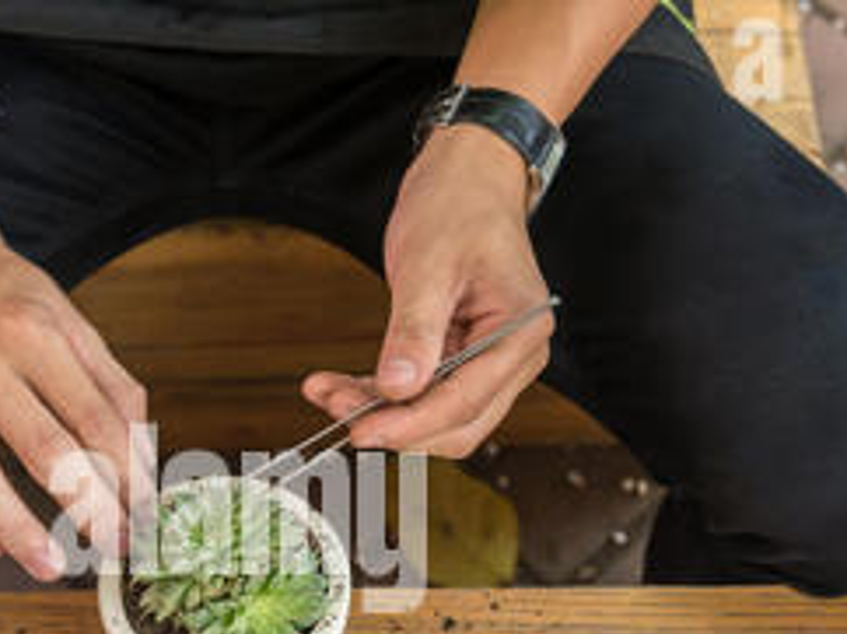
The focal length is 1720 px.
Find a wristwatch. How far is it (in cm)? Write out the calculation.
Location: (502, 124)
Edges: (432, 99), (561, 159)
Apparent size = √((561 - 432)² + (159 - 99)²) = 142 px
Actual size ≈ 6.5 cm
Depth = focal length × actual size / apparent size = 1720 × 6.5 / 142 = 78.7 cm
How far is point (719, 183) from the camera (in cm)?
82.2
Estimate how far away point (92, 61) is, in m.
0.863
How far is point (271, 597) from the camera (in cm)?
67.4
